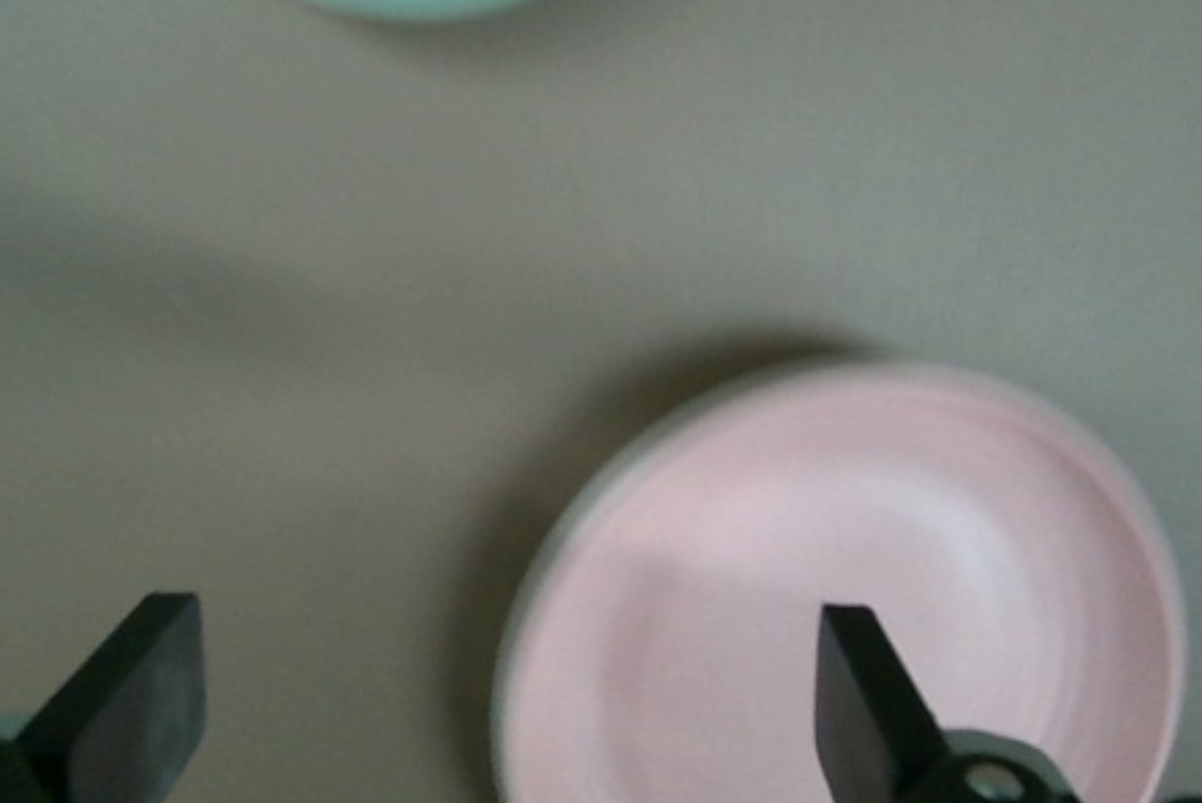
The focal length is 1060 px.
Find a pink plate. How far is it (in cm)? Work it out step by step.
Location: (928, 496)
Edge pixels: (498, 695), (1168, 553)
Span in pixels = sqrt((1168 - 498)**2 + (695 - 553)**2) = 685 px
Actual span ~ 18.8 cm
Distance from the camera = focal length * actual span / span in pixels = 1060 * 18.8 / 685 = 29.1 cm
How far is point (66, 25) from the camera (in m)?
0.254
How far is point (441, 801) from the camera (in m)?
0.299
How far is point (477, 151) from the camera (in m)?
0.276
